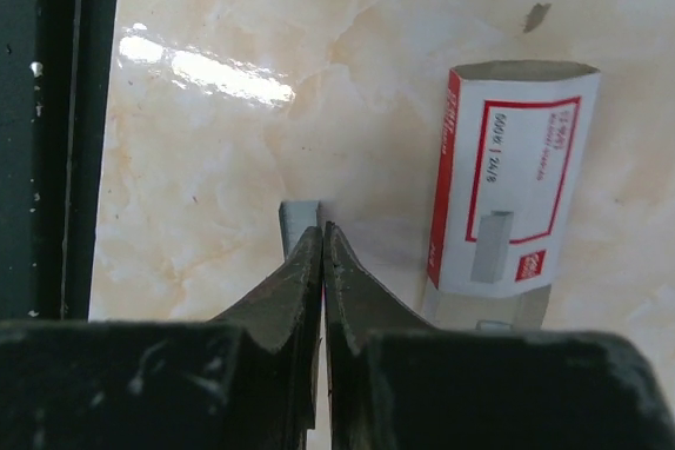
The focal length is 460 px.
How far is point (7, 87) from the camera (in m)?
0.140
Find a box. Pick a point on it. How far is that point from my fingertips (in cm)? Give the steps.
Where the fingertips would meet: pixel (323, 236), depth: about 14.9 cm
Box: pixel (516, 116), depth: about 11.4 cm
Forward = object depth - fingertip depth = 11.4 - 14.9 = -3.5 cm
Right of the fingertips: about 4.9 cm
Down from the fingertips: about -3.4 cm
Distance = sqrt(forward^2 + right^2 + down^2) = sqrt((-3.5)^2 + 4.9^2 + (-3.4)^2) = 6.9 cm
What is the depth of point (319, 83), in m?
0.136
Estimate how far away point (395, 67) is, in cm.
13.2
